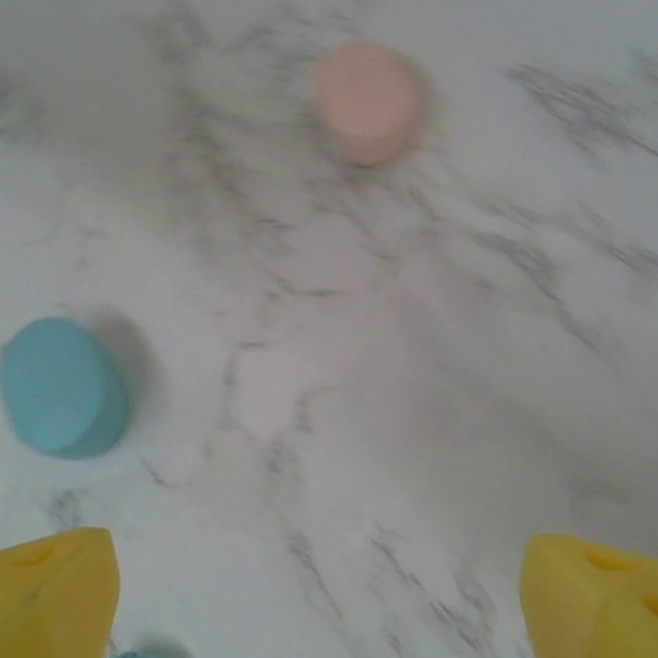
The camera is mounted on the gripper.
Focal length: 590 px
[INFO] the teal case seen at [64, 387] major axis length: 6.1 centimetres
[INFO] the teal case seen at [64, 387] to the pink case seen at [368, 101] dist: 16.9 centimetres
[INFO] the teal case seen at [64, 387]_width: 4.3 centimetres
[INFO] the teal case seen at [64, 387] distance to camera: 22.2 centimetres
[INFO] distance from camera to the pink case seen at [368, 101]: 24.9 centimetres
